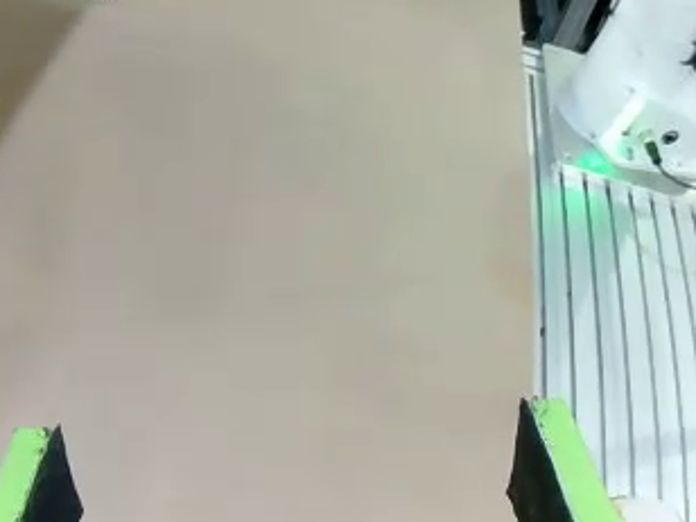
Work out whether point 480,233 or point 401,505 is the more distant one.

point 480,233

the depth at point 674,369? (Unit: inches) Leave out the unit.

30.9

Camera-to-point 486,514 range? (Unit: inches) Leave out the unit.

18.9

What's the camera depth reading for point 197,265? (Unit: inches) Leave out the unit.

21.1

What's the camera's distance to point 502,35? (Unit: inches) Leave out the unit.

31.8

